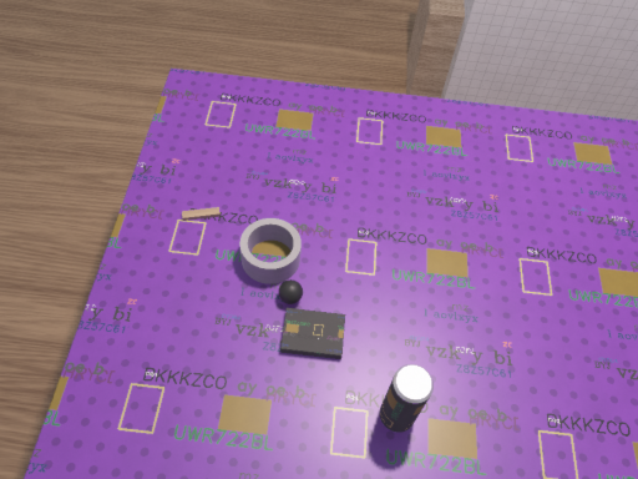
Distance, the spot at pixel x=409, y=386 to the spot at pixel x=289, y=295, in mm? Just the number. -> 261
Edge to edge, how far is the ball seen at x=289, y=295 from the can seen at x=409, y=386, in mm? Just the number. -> 204
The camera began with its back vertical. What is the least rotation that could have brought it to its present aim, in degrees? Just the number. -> 56
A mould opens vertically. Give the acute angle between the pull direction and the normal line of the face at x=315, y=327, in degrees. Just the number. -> 0
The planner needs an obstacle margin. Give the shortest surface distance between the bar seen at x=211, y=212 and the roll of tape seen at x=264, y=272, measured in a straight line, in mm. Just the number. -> 77
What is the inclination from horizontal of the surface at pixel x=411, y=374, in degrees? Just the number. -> 0
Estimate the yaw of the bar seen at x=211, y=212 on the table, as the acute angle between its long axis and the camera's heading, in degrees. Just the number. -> 74
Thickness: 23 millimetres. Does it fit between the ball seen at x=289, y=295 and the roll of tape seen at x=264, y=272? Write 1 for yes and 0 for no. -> 0
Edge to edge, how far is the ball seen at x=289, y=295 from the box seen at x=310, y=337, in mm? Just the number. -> 7
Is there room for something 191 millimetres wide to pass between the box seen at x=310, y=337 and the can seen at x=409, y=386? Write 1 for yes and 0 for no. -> 0
